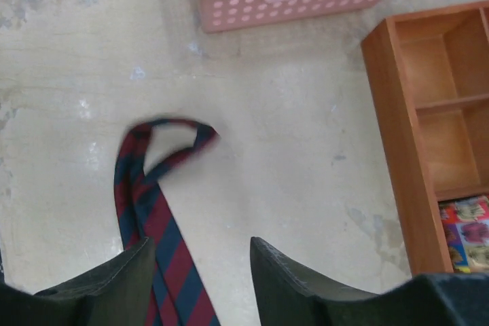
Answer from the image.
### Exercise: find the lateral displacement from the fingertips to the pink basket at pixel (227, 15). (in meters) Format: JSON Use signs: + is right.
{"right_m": 0.027}

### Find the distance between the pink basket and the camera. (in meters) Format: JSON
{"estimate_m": 0.290}

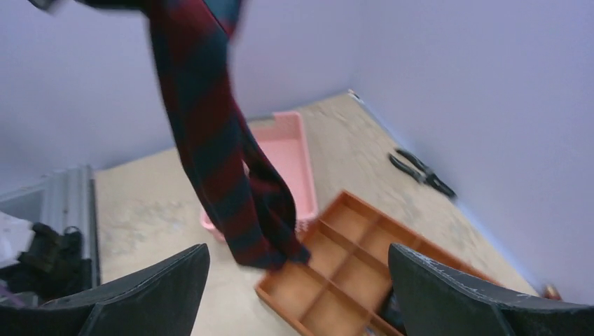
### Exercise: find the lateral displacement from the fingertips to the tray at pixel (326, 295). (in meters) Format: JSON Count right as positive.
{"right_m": 0.048}

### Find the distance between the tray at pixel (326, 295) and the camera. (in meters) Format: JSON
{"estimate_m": 0.537}

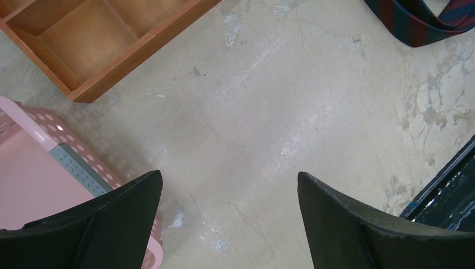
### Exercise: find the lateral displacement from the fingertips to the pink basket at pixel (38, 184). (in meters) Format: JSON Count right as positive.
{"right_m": -0.227}

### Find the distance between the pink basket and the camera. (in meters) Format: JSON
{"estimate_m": 0.278}

